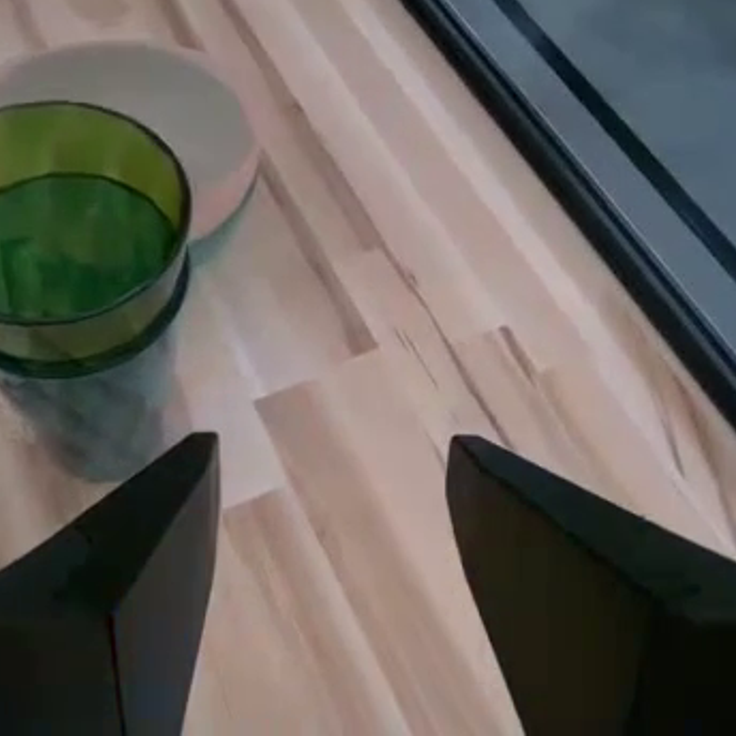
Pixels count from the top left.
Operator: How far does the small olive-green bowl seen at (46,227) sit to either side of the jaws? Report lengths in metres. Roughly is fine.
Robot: left 0.10 m
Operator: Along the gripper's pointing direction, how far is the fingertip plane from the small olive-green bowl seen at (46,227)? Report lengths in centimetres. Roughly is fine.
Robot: about 17 cm
